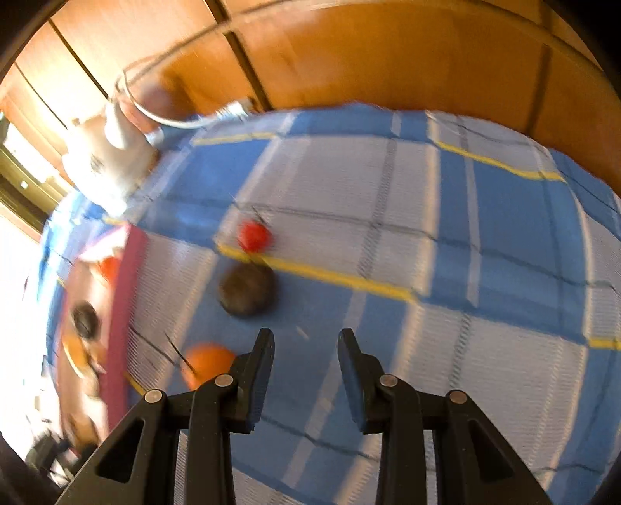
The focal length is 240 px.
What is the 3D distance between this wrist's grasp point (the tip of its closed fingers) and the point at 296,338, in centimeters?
3.1

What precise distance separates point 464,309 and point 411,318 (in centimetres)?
3.9

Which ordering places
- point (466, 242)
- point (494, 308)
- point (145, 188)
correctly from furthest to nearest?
point (145, 188) → point (466, 242) → point (494, 308)

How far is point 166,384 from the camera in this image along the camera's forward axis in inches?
6.52

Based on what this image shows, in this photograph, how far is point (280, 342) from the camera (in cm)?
16.0

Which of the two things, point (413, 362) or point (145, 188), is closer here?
point (413, 362)

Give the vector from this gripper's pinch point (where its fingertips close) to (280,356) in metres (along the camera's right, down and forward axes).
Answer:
(-0.018, 0.022, 0.027)

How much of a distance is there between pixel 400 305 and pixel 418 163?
0.13 metres

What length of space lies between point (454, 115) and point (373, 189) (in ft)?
0.54

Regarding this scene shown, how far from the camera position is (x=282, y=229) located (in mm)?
195

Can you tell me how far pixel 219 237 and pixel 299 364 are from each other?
13.6 cm

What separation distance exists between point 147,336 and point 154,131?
0.47 meters

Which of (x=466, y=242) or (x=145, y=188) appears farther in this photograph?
(x=145, y=188)

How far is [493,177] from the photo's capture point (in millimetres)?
158

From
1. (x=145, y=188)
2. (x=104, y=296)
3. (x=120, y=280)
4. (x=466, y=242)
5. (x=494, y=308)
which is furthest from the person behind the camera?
(x=145, y=188)

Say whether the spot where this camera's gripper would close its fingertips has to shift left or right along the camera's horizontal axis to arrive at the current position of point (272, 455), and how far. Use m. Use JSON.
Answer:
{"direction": "left", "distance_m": 0.024}

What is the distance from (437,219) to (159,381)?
270 mm

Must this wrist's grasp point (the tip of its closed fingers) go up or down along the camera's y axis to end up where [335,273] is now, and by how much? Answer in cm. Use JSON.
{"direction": "up", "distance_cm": 3.5}

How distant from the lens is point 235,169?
0.25 m

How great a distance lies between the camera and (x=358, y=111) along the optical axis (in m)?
0.23

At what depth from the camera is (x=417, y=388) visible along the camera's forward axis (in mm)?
124

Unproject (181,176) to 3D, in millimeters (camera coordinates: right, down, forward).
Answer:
(-169, -129, 274)

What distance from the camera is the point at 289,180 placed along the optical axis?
8.50 inches

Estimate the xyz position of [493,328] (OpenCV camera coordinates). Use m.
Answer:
(0.126, 0.039, 0.120)

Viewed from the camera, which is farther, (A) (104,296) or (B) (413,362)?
(A) (104,296)

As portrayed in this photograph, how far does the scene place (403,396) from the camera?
66 mm

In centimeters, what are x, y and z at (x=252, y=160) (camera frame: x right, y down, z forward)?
(-6.0, -12.5, 24.5)
